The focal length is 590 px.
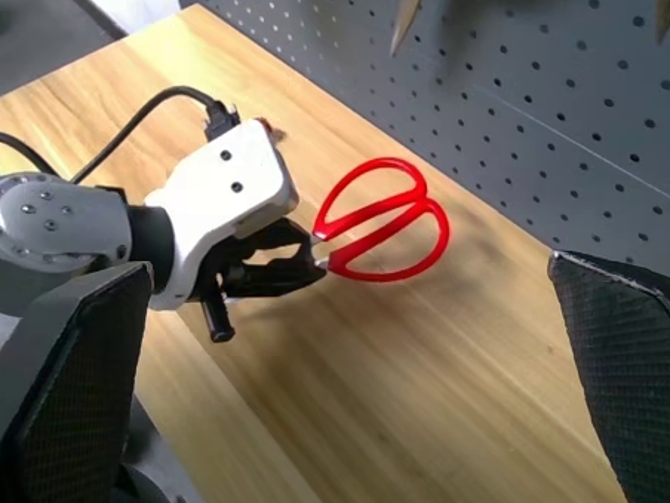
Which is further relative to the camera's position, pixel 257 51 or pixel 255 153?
pixel 257 51

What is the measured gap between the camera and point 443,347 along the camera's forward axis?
390 mm

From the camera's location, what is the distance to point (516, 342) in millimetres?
387

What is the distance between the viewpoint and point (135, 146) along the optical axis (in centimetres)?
54.3

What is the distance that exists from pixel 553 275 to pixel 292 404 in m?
0.293

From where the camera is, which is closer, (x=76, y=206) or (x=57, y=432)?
(x=57, y=432)

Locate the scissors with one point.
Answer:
(383, 229)

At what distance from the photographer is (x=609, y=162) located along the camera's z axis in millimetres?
348

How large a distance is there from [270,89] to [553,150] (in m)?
0.297

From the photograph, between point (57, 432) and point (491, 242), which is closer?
point (57, 432)

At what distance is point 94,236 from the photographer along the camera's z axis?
267 millimetres

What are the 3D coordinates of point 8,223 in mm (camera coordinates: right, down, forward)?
(-141, -12, 242)

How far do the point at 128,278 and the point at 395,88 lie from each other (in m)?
0.417

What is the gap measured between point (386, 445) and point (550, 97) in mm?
231

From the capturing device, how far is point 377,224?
449 millimetres

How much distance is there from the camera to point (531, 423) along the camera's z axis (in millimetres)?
355

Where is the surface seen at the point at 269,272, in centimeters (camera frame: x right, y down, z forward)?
(-4.1, 1.3, 35.7)

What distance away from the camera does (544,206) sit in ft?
1.368
